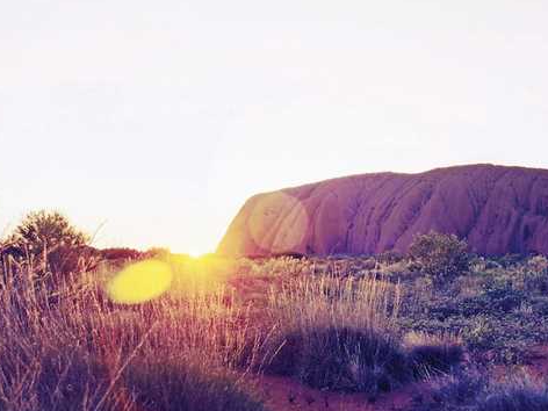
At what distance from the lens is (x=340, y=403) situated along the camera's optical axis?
657cm

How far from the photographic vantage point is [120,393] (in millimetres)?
4622

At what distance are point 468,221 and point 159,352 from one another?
60.0m

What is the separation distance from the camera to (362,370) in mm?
7019

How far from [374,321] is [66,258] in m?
7.11

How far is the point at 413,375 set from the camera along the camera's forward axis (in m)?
7.54

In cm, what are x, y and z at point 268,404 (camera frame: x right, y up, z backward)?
(-4, -181, -575)

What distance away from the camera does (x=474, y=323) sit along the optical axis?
35.8 feet

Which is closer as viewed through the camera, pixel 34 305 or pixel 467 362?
pixel 34 305

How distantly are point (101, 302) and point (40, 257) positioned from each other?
2.17 meters

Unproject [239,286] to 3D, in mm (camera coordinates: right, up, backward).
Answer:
(-930, -2284, -17868)

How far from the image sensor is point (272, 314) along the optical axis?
9278 millimetres

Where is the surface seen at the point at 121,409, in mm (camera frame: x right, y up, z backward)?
(-1061, -1436, -4554)

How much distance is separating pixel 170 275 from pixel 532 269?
1336 cm

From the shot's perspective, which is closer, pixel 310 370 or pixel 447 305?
pixel 310 370

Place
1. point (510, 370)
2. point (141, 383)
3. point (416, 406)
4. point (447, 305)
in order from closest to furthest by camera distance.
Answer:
point (141, 383), point (416, 406), point (510, 370), point (447, 305)

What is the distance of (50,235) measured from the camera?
14594mm

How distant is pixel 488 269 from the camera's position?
22.9 meters

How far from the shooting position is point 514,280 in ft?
59.3

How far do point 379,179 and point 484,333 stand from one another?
66.7 m

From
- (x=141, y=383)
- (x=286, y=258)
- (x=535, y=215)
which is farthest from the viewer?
(x=535, y=215)

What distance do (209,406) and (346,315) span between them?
11.7 feet

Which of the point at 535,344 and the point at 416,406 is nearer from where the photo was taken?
the point at 416,406
